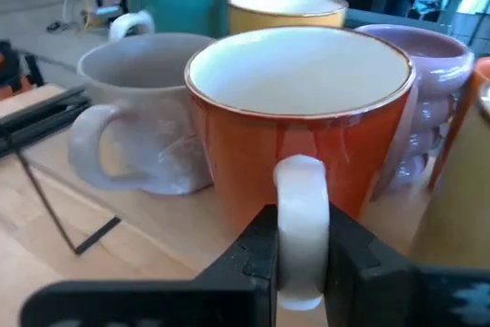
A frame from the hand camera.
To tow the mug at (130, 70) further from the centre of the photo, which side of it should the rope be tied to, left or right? left
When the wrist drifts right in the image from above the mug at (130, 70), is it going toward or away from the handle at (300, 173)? toward
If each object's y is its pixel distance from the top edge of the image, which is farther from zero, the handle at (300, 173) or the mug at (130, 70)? the handle
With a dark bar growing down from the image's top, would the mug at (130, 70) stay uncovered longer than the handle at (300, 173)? no
